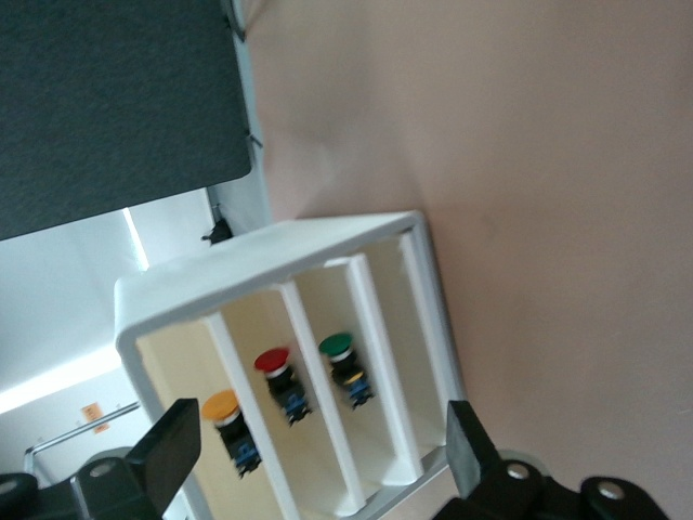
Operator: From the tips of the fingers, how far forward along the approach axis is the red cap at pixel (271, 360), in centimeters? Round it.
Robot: 27 cm from the fingertips.
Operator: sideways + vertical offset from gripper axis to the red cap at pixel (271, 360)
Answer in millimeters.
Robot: It's 73 mm left and 62 mm down in the gripper's frame.
